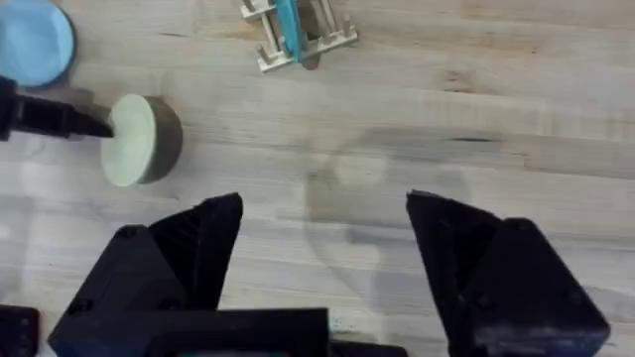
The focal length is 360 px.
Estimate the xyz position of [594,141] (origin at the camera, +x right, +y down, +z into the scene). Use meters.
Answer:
(0.340, -0.040, 0.451)

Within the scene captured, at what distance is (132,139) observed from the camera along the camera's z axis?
457 millimetres

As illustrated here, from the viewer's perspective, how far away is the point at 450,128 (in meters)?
0.457

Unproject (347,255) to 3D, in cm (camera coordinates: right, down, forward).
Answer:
(3.3, 10.6, 46.9)

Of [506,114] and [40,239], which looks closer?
[506,114]

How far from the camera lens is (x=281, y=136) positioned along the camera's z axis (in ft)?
1.528

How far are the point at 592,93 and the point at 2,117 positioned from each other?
660mm

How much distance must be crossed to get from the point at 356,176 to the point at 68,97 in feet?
1.277

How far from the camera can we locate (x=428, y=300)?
1.536ft

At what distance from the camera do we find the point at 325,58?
1.507 feet

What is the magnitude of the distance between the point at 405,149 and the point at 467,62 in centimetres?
13.2

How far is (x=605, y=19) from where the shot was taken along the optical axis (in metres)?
0.444

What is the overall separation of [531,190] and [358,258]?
0.234 m

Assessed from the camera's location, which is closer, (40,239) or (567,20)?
(567,20)

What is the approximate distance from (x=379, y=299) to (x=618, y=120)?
0.373m

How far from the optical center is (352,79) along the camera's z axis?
1.506 ft

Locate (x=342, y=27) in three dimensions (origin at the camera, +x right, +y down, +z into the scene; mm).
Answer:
(26, -182, 452)

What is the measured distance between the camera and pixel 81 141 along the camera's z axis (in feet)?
1.563

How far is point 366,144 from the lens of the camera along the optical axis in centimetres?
46.2

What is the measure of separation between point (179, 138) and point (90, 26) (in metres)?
0.184
